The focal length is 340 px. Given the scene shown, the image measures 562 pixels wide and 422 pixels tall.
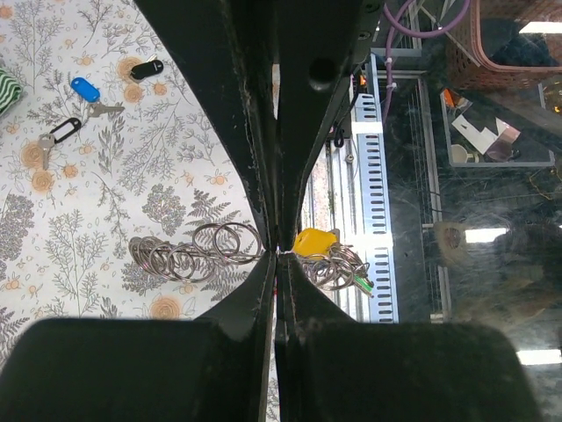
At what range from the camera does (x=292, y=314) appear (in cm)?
7.9

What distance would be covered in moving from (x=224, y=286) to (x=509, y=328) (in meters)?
0.40

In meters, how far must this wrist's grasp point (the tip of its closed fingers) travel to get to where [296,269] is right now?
0.03

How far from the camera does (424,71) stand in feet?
1.77

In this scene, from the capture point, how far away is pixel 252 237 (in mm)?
473

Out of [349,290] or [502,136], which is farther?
[502,136]

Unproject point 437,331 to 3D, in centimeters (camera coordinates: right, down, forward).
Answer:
(1.5, 1.1, 3.3)

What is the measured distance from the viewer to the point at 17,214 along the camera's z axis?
1.498 feet

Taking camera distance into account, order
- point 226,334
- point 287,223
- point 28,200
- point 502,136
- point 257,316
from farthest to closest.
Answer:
point 502,136, point 28,200, point 287,223, point 257,316, point 226,334

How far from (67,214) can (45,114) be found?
15.1 cm

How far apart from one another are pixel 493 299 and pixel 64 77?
0.70 metres

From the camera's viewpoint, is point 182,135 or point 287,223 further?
point 182,135

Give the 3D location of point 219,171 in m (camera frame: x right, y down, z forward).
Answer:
(-0.091, -0.062, 0.485)

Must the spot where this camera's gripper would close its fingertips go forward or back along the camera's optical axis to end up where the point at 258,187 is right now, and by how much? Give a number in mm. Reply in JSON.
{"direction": "back", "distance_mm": 31}

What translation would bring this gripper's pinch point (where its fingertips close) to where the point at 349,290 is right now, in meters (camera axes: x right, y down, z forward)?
(0.095, 0.084, 0.317)

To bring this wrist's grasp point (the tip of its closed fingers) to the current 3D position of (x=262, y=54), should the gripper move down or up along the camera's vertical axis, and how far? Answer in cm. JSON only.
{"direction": "up", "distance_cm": 6.4}

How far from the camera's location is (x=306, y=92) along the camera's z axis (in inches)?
3.59

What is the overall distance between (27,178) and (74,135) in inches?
3.32

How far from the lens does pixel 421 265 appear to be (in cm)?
48.1

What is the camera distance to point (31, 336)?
0.03 m

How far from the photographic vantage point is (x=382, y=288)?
0.47 m

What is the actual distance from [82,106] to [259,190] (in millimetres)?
488

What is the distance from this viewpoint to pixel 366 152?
19.90 inches

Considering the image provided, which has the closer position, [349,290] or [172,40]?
[172,40]

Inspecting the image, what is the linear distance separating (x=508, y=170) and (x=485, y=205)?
0.235 ft

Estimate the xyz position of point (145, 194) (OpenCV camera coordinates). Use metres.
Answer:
(-0.192, -0.029, 0.473)

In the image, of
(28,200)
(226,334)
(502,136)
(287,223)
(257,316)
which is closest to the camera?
(226,334)
